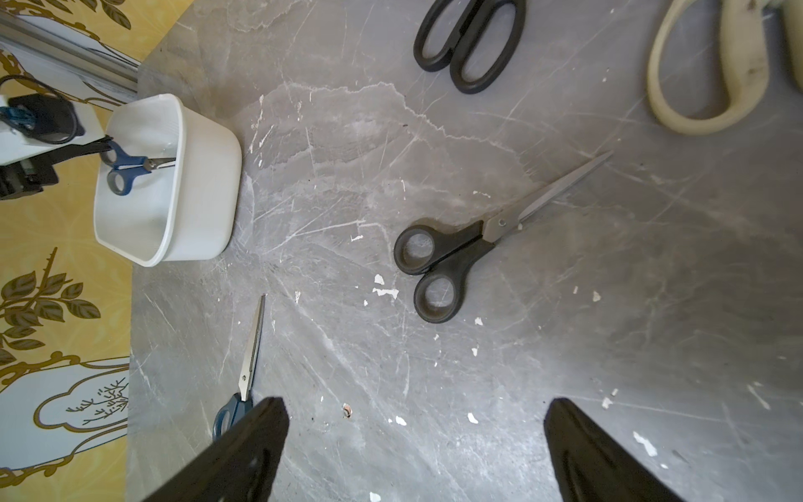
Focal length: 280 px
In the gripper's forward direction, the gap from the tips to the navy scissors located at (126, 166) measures 11.0 in.
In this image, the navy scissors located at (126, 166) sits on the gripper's left.
